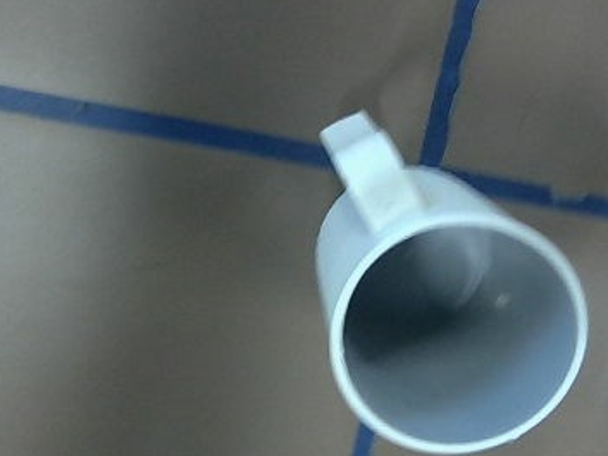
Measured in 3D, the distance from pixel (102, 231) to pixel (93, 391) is 85mm.
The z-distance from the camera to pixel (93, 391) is 403mm.
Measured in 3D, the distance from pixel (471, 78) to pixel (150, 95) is 144mm.
